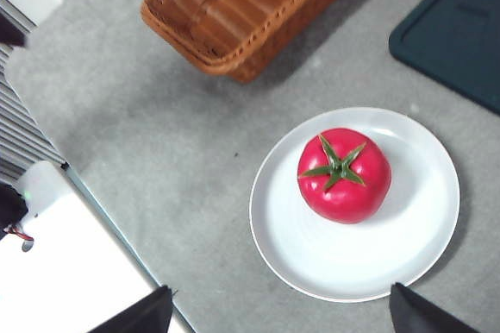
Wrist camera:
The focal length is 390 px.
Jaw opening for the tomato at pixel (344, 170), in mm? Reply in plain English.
The span of the tomato at pixel (344, 170) from edge to edge is 76 mm.

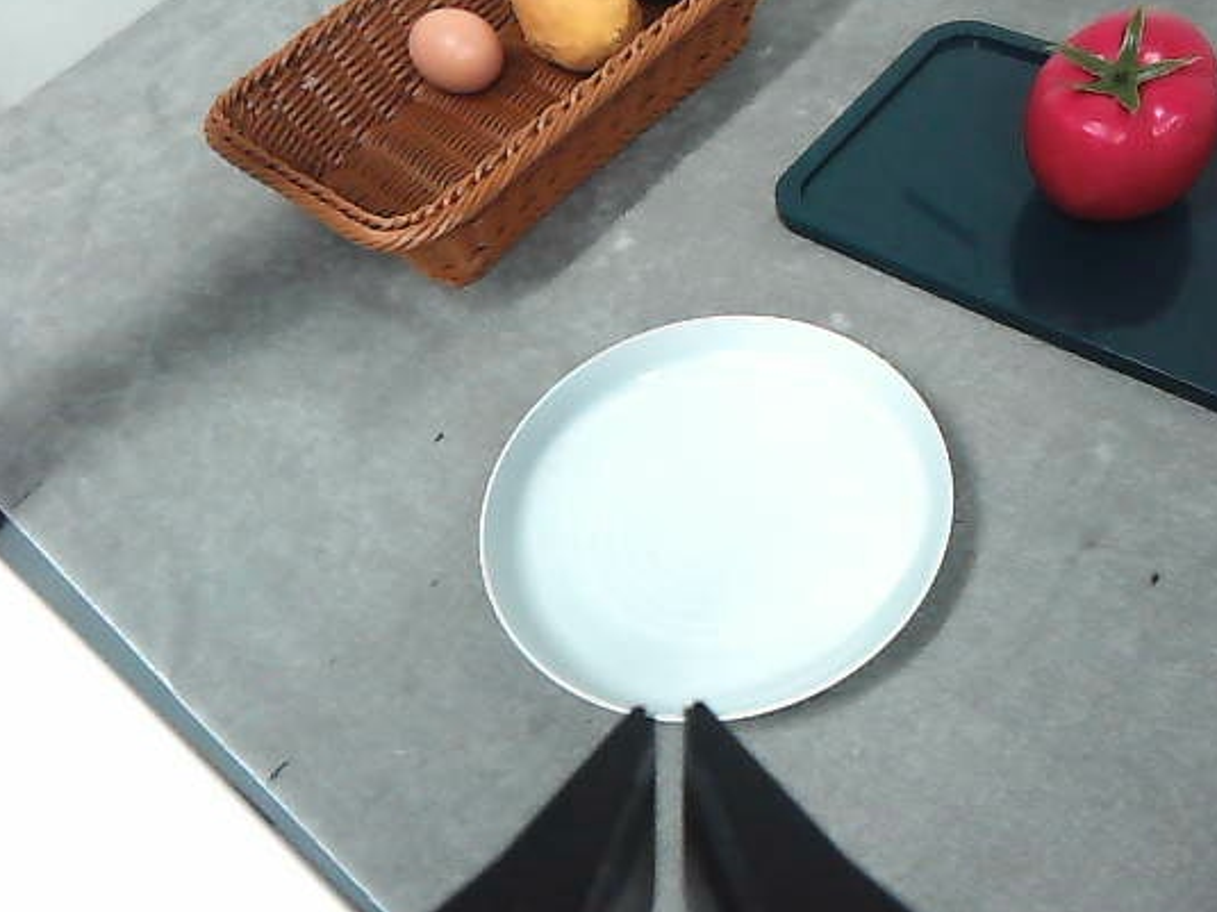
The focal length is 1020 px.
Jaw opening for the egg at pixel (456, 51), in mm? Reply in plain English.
The span of the egg at pixel (456, 51) from edge to edge is 51 mm.

